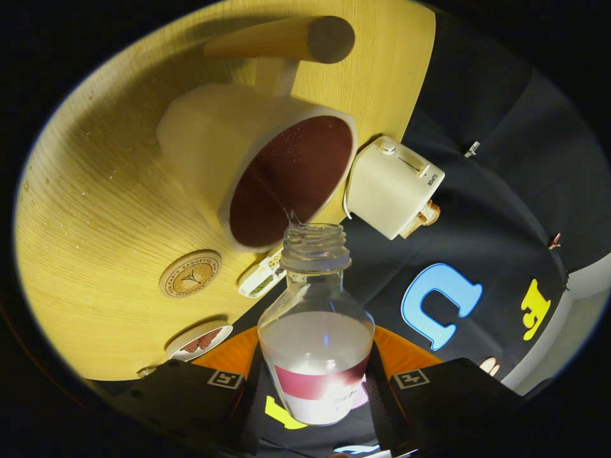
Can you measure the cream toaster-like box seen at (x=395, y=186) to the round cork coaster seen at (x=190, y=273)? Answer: A string stretched from the cream toaster-like box seen at (x=395, y=186) to the round cork coaster seen at (x=190, y=273) would measure 35.6 centimetres.
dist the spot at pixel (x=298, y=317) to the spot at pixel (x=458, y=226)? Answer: Taking depth into account, the spot at pixel (x=298, y=317) and the spot at pixel (x=458, y=226) are 85.0 centimetres apart.
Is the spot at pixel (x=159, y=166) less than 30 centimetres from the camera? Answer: Yes
